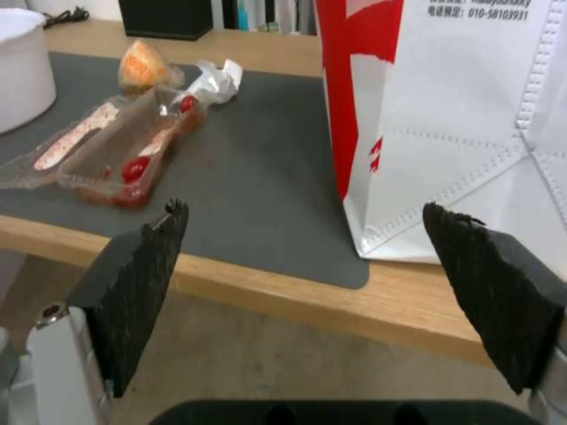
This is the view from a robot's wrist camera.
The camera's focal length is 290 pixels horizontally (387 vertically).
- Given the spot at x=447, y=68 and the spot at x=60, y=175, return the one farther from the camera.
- Of the spot at x=447, y=68 and the spot at x=60, y=175, the more distant from the viewpoint is the spot at x=60, y=175.
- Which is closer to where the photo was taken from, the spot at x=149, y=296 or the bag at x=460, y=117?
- Out of the spot at x=149, y=296 and the bag at x=460, y=117, closest to the camera is the spot at x=149, y=296.
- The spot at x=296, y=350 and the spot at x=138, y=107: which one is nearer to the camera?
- Of the spot at x=296, y=350 and the spot at x=138, y=107, nearest the camera position is the spot at x=138, y=107.
